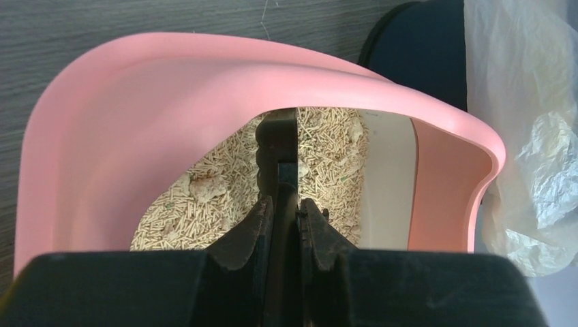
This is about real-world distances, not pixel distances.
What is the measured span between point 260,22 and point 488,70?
0.176 metres

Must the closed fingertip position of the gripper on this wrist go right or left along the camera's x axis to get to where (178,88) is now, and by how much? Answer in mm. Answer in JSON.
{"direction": "left", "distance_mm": 29}

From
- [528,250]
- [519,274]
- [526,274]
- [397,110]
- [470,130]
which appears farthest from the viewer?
[526,274]

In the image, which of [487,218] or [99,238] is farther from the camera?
[487,218]

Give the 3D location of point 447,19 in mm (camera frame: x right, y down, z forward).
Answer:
(139, -128, 256)

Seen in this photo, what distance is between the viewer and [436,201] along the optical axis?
0.236 m

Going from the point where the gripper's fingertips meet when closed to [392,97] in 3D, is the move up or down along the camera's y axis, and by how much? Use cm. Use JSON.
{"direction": "up", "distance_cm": 4.9}

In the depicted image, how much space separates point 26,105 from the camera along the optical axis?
180 mm

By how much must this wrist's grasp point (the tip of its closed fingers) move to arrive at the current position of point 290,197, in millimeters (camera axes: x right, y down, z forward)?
(3, -1, 1)

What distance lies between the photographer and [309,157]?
0.268 metres

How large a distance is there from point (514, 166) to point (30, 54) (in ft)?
0.991

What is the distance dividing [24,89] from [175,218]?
0.122 meters

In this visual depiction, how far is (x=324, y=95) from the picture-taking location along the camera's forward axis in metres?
0.117

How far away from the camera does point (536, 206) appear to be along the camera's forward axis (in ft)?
0.576

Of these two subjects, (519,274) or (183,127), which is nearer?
(519,274)

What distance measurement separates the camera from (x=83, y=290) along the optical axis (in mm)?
31

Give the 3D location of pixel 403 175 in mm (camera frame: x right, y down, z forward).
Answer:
(107, 9, 275)

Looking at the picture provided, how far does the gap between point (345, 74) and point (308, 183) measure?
160 millimetres

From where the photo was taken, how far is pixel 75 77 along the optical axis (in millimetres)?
118

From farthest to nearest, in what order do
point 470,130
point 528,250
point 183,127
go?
point 528,250 > point 470,130 > point 183,127

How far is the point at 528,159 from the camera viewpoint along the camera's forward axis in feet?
0.564

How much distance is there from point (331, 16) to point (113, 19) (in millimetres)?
191

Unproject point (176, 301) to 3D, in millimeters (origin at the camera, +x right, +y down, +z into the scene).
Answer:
(-12, 15, 32)

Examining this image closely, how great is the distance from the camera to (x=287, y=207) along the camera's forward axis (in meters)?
0.138

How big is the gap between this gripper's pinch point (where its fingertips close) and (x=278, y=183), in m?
0.023

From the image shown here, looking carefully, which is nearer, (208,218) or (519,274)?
(519,274)

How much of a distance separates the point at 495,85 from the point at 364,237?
18.9 centimetres
